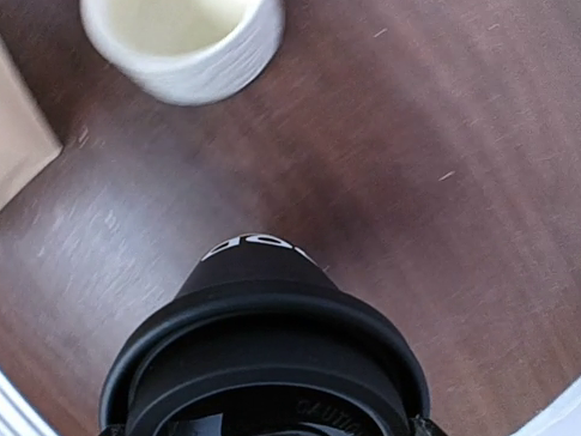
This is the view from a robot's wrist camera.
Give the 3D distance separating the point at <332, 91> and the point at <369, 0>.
about 7.1 cm
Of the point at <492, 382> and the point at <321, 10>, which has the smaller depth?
the point at <321, 10>
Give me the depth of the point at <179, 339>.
about 8.5 cm
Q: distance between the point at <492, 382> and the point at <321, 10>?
about 31.5 cm
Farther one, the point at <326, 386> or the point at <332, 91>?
the point at <332, 91>
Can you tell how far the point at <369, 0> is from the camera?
about 24.6 cm
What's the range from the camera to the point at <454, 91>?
about 25.8 cm
